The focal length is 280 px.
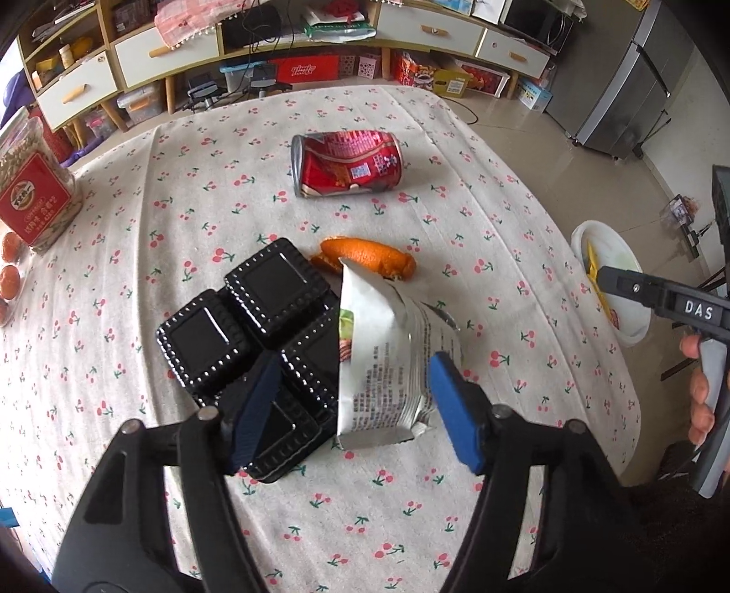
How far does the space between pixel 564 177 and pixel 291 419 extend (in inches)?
50.34

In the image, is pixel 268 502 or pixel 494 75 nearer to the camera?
pixel 268 502

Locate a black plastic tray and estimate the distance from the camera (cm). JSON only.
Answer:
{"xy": [256, 338], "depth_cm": 14.1}

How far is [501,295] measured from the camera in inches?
7.87

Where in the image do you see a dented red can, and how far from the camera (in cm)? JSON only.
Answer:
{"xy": [347, 164], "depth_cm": 20.2}

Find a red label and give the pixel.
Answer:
(37, 196)

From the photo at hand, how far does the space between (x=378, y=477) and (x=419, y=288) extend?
0.130 m

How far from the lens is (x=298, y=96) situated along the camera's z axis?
11.26 inches

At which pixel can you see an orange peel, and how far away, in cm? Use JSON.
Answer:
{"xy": [370, 258], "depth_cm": 17.3}

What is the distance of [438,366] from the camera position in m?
0.101

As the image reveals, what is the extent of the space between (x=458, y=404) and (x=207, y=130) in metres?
0.333

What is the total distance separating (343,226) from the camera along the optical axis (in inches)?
8.30

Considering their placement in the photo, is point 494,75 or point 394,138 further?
point 494,75

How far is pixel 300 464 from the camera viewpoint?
13.9 cm

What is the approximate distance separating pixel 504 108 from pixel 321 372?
1.510 m

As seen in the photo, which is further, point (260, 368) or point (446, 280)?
point (446, 280)

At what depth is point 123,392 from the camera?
0.436ft

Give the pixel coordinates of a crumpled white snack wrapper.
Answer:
[388,361]

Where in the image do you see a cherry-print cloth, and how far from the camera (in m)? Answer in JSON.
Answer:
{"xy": [456, 137], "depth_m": 0.288}

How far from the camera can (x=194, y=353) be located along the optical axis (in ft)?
0.417

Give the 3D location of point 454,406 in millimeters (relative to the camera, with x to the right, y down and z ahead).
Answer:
(33, 40, 83)

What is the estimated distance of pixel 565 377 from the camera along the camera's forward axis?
0.174m

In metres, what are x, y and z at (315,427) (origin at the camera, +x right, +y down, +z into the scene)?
(-0.018, 0.068, 0.122)
